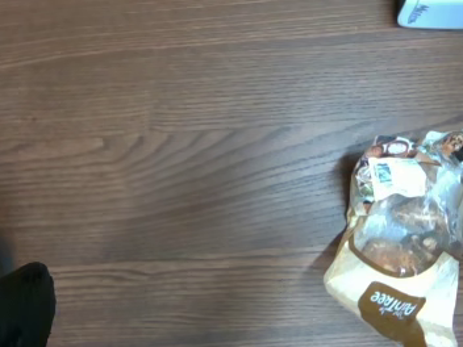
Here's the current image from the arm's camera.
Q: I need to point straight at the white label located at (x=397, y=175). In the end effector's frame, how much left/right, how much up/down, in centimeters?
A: right 9.9 / down 10.3
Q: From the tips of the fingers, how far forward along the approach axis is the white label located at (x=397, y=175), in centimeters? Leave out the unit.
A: 22.1
